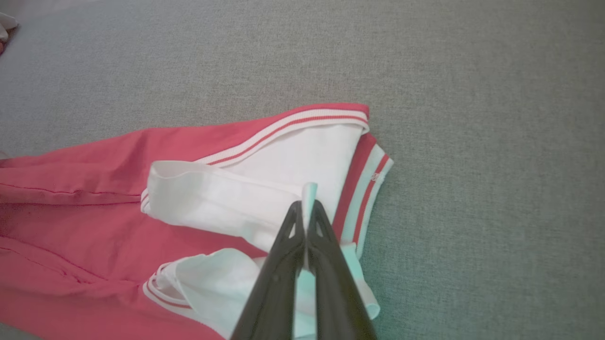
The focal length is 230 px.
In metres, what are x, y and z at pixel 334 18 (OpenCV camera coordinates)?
(0.030, -0.159, 0.214)

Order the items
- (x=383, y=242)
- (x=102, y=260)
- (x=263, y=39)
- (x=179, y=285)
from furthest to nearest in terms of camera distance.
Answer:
(x=263, y=39) > (x=102, y=260) > (x=383, y=242) > (x=179, y=285)

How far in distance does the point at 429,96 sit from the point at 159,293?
23.7cm

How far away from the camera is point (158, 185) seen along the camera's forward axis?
13.3cm

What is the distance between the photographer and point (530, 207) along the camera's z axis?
0.15 metres

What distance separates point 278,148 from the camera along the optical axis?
0.476 ft

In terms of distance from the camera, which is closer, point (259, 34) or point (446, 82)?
point (446, 82)

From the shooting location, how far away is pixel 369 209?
0.510 feet

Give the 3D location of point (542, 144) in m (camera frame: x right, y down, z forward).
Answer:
(0.168, -0.031, 0.156)

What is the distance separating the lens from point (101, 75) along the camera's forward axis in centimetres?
24.2

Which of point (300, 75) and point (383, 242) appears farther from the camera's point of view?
point (300, 75)

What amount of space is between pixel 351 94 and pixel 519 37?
0.492ft

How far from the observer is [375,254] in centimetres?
15.4

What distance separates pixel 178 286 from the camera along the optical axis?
0.13 m

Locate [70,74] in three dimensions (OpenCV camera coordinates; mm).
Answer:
(-269, -132, 256)

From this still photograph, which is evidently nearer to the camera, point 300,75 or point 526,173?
point 526,173

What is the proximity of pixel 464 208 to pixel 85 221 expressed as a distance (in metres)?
0.29

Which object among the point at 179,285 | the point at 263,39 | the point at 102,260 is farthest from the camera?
the point at 263,39

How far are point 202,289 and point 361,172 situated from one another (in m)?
0.12

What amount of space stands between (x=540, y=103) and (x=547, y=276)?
0.404ft

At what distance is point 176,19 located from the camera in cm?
25.3

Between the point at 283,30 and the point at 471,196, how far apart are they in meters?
0.21

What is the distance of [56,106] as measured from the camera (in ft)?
0.80
